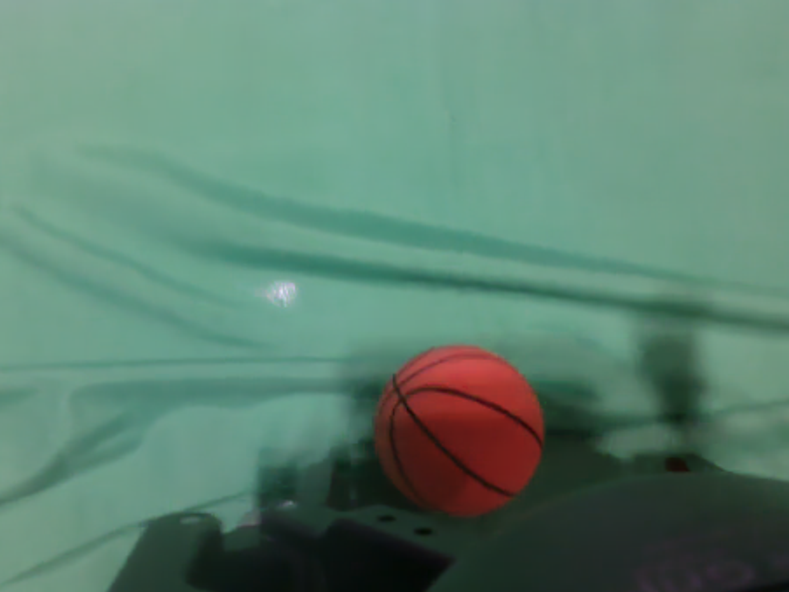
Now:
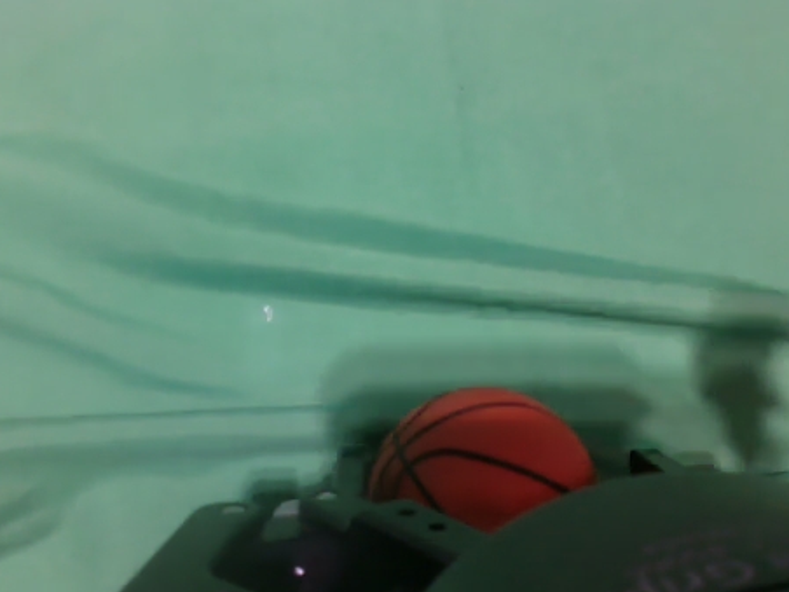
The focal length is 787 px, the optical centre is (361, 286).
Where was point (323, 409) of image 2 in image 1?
[339, 361]
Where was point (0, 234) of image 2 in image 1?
[98, 223]
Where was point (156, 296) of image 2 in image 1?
[214, 272]
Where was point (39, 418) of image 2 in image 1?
[127, 362]
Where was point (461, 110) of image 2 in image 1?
[451, 134]
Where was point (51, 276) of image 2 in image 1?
[136, 256]
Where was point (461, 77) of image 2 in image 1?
[452, 108]
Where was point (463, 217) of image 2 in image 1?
[450, 217]
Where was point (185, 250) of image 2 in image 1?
[237, 238]
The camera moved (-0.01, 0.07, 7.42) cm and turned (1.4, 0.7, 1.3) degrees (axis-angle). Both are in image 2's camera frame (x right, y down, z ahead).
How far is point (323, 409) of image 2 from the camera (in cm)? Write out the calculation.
Match in image 1: (339, 361)
Lens distortion: small
Without the rotation = (339, 361) rotated by (-1.4, -0.7, -1.3) degrees = (331, 381)
Shift in y = 381 - 409 = -28 px
Pixels from centre = 381 - 286 = 95 px
Depth = (focal length × move down - pixels from centre × move ahead) / shift = (787 × 0.07 - 95 × 7.42) / (-28) = (55.09 - 704.9) / (-28) = -649.81 / (-28) = 23.2 cm
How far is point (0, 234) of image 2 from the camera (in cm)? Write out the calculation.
Match in image 1: (98, 223)
Lens distortion: small
Without the rotation = (98, 223) rotated by (-1.4, -0.7, -1.3) degrees = (87, 248)
Shift in x = 87 - 0 = 87 px
Pixels from centre = 87 - 361 = -274 px
Depth = (focal length × move right - pixels from centre × move ahead) / shift = (787 × (-0.01) - (-274) × 7.42) / 87 = (-7.87 - (-2033.08)) / 87 = 2025.21 / 87 = 23.3 cm
